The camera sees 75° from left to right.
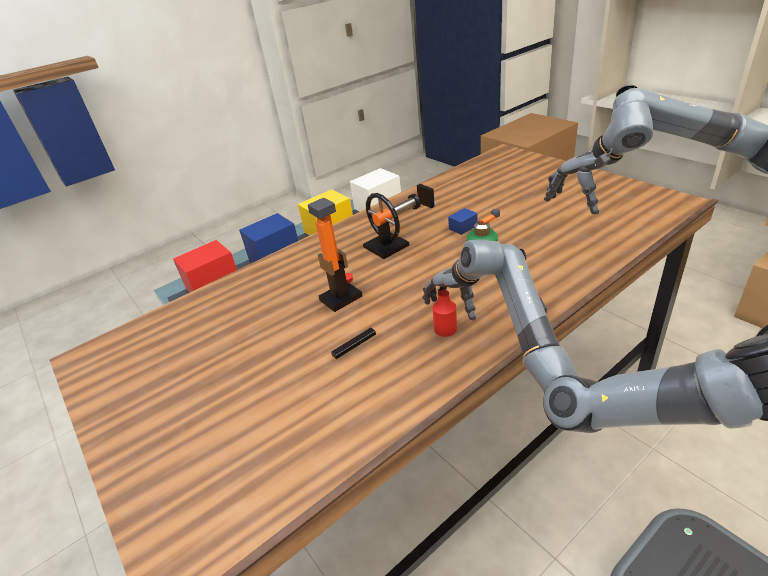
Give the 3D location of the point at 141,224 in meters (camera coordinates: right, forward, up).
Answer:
(-1.696, 3.513, 0.444)

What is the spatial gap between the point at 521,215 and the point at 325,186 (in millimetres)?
2538

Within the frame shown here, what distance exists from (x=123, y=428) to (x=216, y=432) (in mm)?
233

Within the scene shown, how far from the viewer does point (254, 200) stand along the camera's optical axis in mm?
3986

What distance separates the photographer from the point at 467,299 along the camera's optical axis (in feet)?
3.889

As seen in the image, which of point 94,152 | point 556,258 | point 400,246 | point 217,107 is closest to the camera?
point 556,258

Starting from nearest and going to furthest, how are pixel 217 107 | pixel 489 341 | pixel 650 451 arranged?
1. pixel 489 341
2. pixel 650 451
3. pixel 217 107

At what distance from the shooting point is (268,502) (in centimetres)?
96.9

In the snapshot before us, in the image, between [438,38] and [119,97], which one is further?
[438,38]

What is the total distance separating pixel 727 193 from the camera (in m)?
3.169

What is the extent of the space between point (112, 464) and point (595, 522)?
150.3cm

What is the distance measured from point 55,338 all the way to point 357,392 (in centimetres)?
253.0

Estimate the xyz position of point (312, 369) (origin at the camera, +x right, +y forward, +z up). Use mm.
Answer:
(-177, 1246, -202)

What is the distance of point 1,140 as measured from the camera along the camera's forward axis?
8.595 feet

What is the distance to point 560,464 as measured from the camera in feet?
6.212

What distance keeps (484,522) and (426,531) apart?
0.205 meters

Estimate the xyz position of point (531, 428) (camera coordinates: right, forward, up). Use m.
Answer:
(0.598, 2.037, -0.570)

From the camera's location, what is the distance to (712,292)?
2.565 metres

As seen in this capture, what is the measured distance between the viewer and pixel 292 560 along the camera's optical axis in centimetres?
172.2

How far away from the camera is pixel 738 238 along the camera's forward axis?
2910mm

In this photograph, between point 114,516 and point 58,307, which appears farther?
point 58,307

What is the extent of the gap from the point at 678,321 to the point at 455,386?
1.796 metres

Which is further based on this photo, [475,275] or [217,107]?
[217,107]
